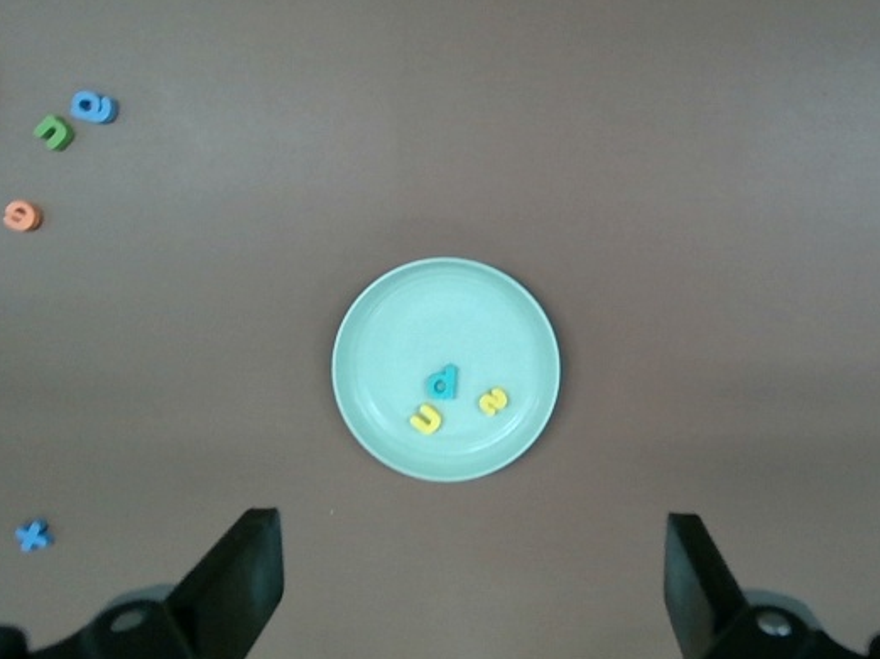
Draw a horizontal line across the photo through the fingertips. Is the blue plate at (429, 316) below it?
No.
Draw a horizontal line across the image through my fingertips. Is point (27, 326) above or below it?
Above.
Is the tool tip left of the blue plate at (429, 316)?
No.
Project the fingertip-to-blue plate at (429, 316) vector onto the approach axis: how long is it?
0.421 metres.
